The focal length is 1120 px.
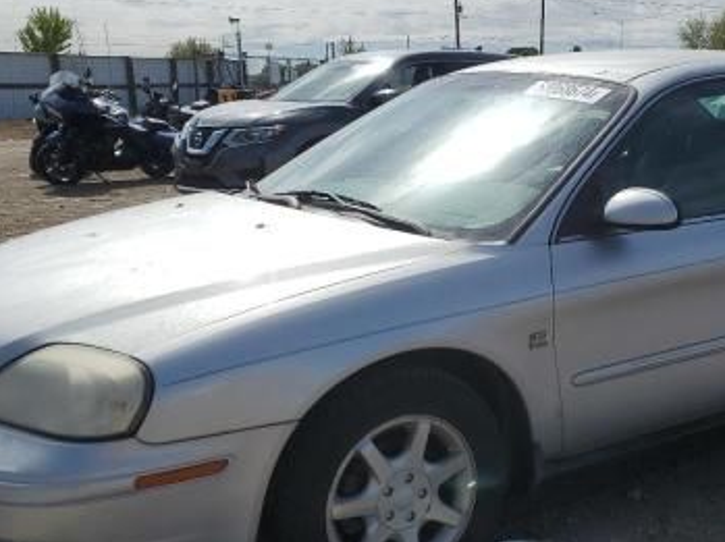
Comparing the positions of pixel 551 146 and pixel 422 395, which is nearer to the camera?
pixel 422 395

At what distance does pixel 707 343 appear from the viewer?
3.74 meters

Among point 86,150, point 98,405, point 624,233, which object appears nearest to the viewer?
point 98,405

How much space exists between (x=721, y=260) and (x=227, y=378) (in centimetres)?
184

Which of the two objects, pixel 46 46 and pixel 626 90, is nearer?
pixel 626 90

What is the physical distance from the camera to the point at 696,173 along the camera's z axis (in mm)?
3855

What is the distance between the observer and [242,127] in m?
11.7

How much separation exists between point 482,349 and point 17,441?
4.16ft

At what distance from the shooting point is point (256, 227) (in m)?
3.68

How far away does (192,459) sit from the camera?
2.79 meters

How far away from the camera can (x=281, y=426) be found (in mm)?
2886

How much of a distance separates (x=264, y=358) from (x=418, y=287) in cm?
53

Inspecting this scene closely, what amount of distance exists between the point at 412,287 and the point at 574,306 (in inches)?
22.5

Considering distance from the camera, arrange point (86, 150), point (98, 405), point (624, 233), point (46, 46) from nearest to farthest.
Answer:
point (98, 405) → point (624, 233) → point (86, 150) → point (46, 46)

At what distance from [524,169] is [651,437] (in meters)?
1.00

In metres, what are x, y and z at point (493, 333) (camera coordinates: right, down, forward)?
(0.38, 0.18, 3.24)

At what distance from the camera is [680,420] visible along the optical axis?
12.4 feet

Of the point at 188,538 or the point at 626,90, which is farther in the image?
the point at 626,90

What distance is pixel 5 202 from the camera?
13.4 m

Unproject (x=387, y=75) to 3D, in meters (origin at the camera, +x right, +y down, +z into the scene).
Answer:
(0.27, -2.03, 11.90)

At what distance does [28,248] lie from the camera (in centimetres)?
385

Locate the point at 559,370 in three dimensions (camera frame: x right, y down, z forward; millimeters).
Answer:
(607, 306, 3409)

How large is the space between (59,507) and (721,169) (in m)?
2.51
